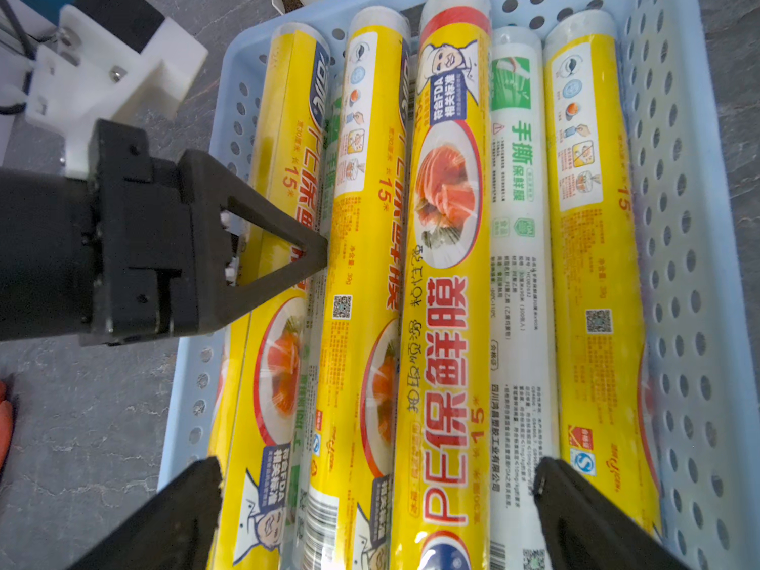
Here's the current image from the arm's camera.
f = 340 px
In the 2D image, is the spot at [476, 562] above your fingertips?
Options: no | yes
no
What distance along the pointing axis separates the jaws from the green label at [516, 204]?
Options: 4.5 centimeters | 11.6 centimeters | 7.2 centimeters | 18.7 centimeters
11.6 centimeters
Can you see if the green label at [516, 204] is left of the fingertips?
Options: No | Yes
No
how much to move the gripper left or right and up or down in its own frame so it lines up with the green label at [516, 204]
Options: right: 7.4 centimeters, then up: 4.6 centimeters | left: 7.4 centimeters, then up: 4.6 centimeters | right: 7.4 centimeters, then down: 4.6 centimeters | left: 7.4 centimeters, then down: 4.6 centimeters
right: 7.4 centimeters, then up: 4.6 centimeters
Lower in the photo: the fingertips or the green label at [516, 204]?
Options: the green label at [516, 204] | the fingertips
the fingertips
